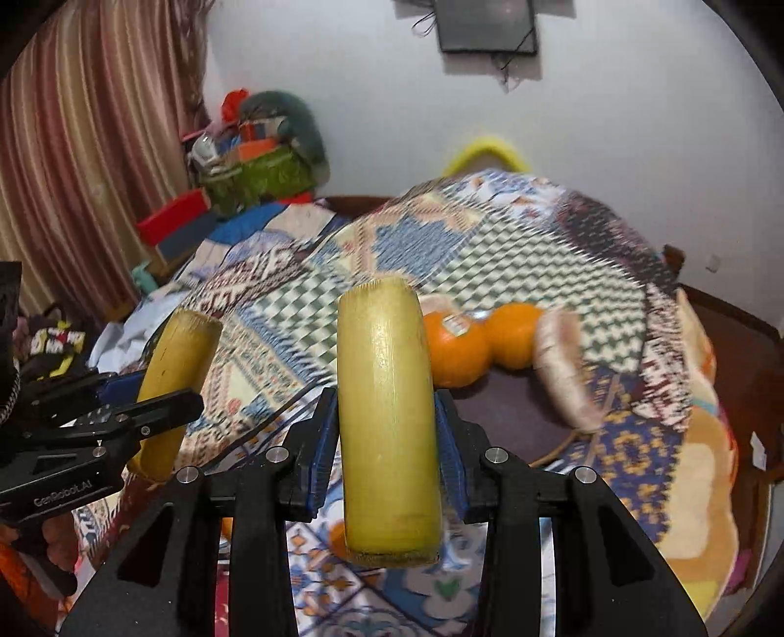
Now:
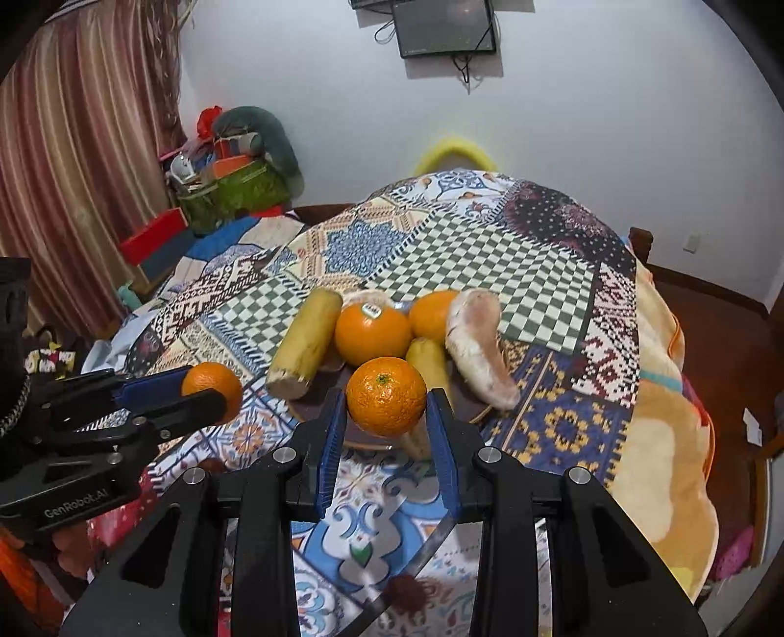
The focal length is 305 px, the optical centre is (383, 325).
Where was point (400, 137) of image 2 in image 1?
[433, 133]
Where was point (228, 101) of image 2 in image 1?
[256, 84]
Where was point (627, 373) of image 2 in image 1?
[680, 398]
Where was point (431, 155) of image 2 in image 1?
[465, 152]
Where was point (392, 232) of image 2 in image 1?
[445, 232]
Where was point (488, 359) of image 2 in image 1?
[579, 382]
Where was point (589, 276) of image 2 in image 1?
[641, 296]
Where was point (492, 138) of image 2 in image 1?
[527, 141]
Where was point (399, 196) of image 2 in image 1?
[450, 195]
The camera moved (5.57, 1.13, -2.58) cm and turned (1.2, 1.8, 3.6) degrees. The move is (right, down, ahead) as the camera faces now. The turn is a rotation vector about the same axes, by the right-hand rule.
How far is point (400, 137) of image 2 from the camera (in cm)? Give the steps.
Match in image 1: (433, 133)
Lens distortion: too large to triangulate
Depth ≈ 120.9 cm
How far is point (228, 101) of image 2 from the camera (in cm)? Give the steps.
Match in image 1: (256, 84)
Lens distortion: too large to triangulate
Depth ≈ 129.4 cm
